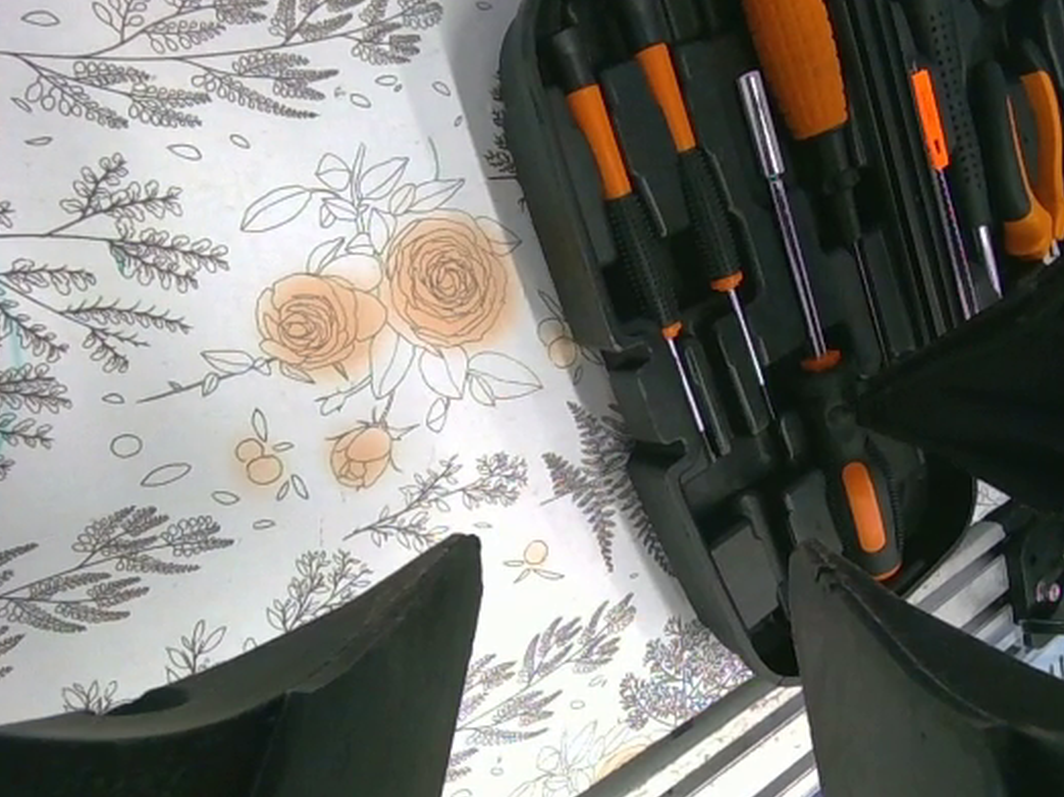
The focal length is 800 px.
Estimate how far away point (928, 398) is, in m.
0.257
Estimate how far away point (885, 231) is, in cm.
30.5
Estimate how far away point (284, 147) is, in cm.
20.7
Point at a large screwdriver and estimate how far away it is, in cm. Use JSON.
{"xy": [861, 494], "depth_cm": 29.8}
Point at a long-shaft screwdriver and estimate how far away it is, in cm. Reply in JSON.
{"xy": [649, 268], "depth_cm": 24.1}
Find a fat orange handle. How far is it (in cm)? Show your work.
Pixel: (783, 5)
Endpoints: (756, 53), (830, 30)
Span in pixels = √((830 - 756)² + (53 - 30)²) = 77 px
True span ≈ 2.6 cm
Distance = focal length × true span / span in pixels = 800 × 2.6 / 77 = 27.0 cm
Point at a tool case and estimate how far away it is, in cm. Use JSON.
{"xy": [738, 492], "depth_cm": 28.7}
